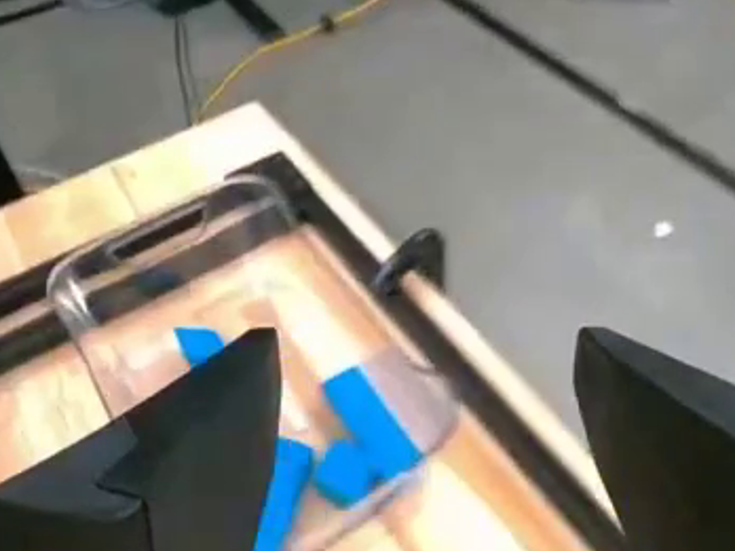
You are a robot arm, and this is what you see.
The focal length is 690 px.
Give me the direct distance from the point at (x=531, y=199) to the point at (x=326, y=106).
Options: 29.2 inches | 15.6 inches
29.2 inches
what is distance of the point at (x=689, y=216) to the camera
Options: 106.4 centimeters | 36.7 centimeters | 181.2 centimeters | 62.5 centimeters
181.2 centimeters
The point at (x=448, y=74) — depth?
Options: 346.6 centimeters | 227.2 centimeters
227.2 centimeters
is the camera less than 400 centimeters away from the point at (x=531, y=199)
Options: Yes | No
Yes
